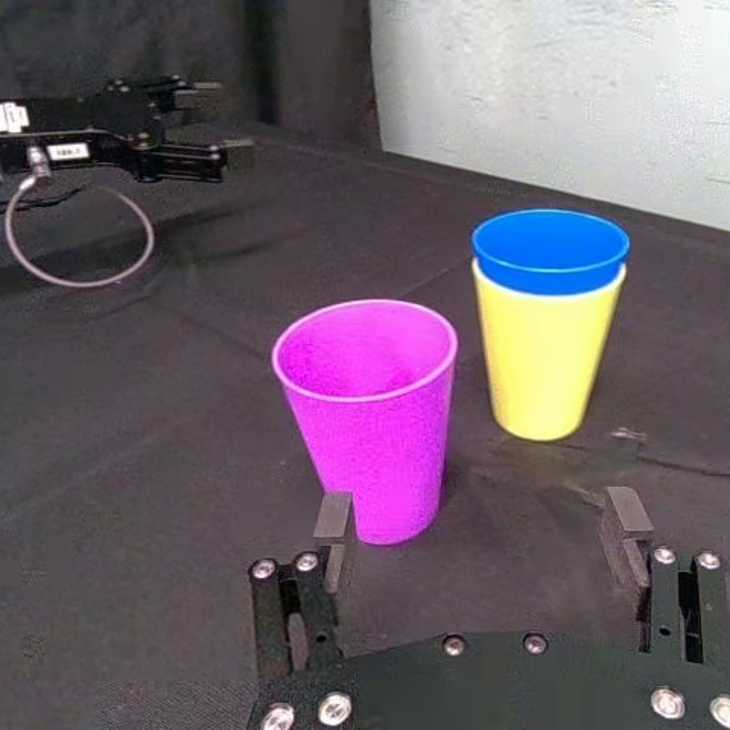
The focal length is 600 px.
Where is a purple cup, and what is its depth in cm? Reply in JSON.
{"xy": [365, 368], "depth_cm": 25.1}
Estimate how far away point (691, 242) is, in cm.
45.9
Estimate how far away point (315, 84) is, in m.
0.901
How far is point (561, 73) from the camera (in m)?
0.790
